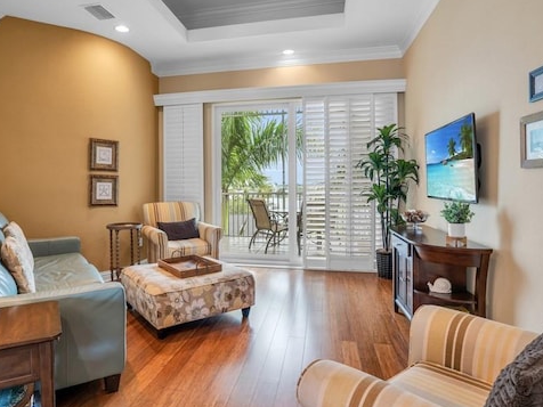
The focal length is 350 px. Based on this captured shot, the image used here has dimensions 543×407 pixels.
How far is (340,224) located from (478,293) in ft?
7.58

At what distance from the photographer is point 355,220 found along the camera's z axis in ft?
15.3

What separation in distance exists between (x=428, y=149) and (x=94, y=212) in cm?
363

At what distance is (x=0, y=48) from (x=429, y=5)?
13.6 feet

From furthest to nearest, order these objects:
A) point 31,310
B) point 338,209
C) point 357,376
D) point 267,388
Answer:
point 338,209, point 267,388, point 31,310, point 357,376

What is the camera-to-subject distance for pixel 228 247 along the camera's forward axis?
17.8 feet

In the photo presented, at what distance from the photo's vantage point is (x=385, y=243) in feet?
14.6

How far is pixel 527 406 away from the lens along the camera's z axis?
0.83m

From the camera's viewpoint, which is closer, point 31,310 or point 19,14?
point 31,310

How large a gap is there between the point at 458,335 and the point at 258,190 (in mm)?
3952

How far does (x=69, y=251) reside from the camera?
3.48 m

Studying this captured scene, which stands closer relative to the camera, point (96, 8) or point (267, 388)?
point (267, 388)

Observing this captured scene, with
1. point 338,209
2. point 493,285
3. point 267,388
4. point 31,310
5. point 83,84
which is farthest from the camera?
point 338,209

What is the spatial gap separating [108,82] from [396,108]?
141 inches

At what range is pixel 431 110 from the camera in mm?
3567

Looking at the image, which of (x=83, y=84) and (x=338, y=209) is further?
(x=338, y=209)

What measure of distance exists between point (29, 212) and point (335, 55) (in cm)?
408

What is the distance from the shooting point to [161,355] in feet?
7.95

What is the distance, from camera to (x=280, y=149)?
16.7 ft

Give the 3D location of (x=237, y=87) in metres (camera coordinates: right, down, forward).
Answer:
(-0.48, -1.63, 4.84)

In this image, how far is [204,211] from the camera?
16.7 ft

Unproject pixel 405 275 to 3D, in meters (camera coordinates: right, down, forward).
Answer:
(1.09, 0.58, 3.03)

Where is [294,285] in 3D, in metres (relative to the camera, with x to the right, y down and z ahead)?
(0.25, 0.93, 4.10)
